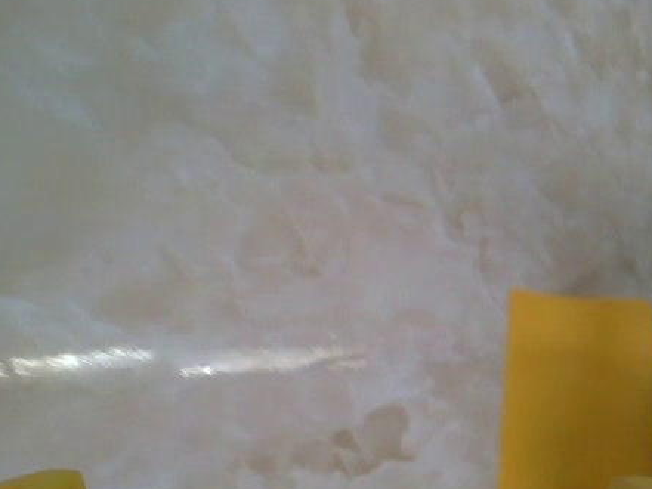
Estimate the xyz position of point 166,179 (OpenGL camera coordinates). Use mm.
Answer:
(-56, 22, -207)

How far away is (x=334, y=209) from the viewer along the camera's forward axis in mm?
243

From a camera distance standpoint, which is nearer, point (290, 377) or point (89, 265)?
point (89, 265)

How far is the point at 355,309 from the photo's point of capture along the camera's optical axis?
0.799ft

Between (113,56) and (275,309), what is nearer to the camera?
(113,56)

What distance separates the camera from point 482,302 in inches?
11.21

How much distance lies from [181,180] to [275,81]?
5.8 cm

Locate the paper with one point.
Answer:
(581, 404)

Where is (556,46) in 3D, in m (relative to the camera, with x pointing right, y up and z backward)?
(0.133, 0.113, -0.338)

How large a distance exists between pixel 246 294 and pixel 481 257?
0.419ft

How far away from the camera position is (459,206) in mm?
282

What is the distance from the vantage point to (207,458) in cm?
20.3

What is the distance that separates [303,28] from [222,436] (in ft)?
0.54

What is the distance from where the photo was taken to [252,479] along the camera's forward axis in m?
0.21

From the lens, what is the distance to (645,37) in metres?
0.39

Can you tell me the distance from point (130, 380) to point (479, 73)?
0.732ft

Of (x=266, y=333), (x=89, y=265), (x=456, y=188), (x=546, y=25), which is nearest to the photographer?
(x=89, y=265)

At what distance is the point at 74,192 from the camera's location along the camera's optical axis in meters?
0.19
